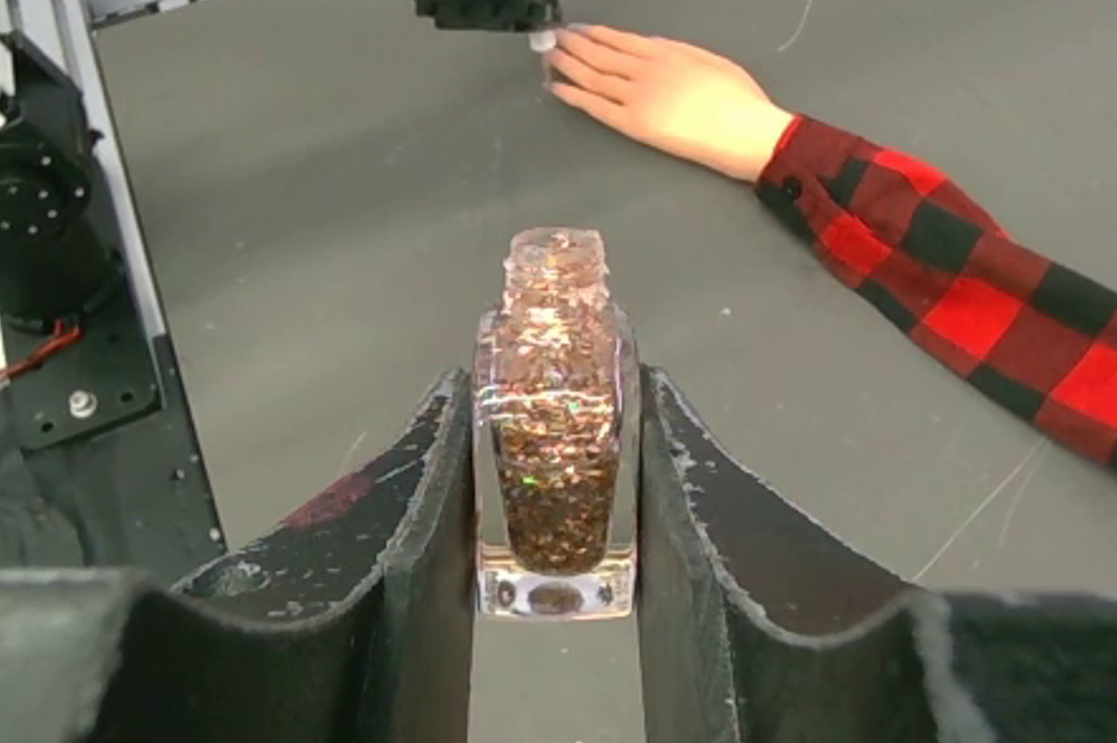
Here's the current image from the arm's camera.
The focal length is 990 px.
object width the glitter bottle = 2.0 cm
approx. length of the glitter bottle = 5.3 cm
